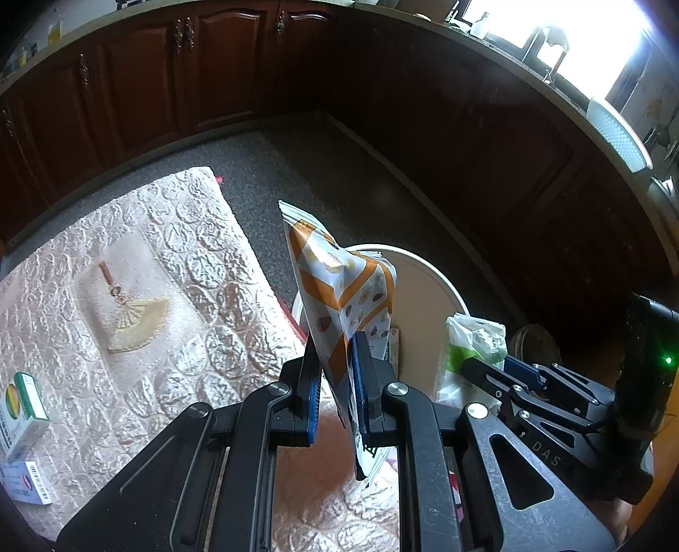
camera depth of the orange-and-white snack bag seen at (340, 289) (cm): 10.2
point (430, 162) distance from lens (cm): 102.3
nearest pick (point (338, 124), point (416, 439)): point (416, 439)
